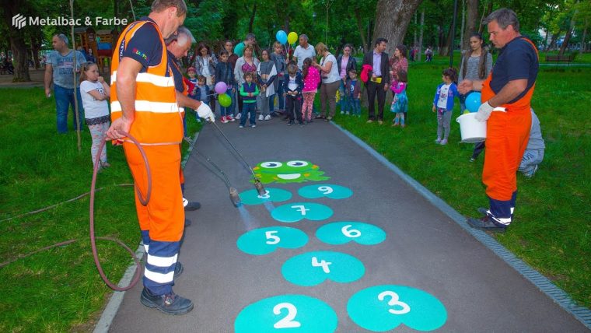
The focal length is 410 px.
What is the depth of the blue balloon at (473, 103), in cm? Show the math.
Edges: (473, 91), (473, 112)
Real size ≈ 26.8 cm
Size in the image = 112 - 91 = 21 px
Distance from the camera = focal length · real size / size in the image = 410 · 26.8 / 21 = 523.2 cm
